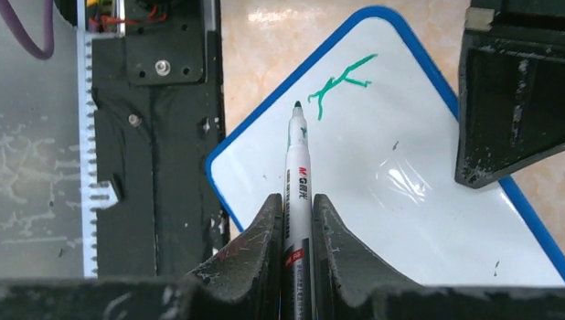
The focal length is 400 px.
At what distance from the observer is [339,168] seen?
0.834 feet

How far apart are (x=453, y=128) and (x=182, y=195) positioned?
0.251 metres

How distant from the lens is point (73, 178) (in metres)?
0.371

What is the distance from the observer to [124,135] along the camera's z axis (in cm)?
36.8

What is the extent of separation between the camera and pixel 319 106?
0.811 ft

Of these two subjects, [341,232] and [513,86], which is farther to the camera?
[513,86]

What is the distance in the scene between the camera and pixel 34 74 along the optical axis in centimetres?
37.6

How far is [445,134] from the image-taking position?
20.0 centimetres

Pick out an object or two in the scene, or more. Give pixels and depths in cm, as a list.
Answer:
- marker [298,158]: 14.8 cm

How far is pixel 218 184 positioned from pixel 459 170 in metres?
0.201

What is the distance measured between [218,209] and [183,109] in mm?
97

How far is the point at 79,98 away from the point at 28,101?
0.153 ft

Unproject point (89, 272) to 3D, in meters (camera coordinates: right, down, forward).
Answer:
(-0.173, 0.100, 0.370)

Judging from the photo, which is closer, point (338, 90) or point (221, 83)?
point (338, 90)

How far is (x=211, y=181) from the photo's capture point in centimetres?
34.1

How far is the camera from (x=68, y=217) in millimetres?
371

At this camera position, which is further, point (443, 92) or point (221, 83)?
point (221, 83)

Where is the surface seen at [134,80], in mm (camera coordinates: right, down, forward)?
(-132, -72, 363)
